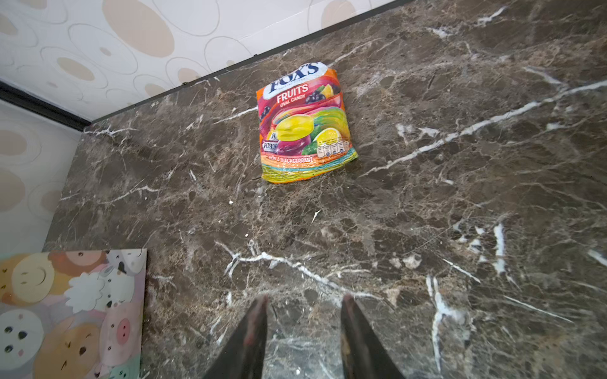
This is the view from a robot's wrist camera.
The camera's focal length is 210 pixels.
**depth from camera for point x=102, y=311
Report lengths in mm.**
269 mm.

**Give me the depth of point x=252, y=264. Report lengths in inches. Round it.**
11 in.

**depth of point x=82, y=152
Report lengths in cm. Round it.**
56 cm.

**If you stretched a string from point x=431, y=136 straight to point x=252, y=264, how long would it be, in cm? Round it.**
25 cm.

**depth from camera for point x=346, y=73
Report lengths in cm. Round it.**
29 cm.

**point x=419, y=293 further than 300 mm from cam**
No.

